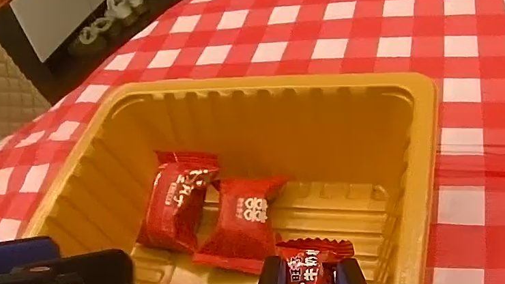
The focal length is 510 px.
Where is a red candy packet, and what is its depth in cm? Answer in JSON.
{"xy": [183, 173], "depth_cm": 30.0}
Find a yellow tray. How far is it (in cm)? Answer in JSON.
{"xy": [354, 142], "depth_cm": 29.9}
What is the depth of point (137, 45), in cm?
51.0
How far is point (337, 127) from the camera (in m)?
0.297
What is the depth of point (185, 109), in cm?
31.9
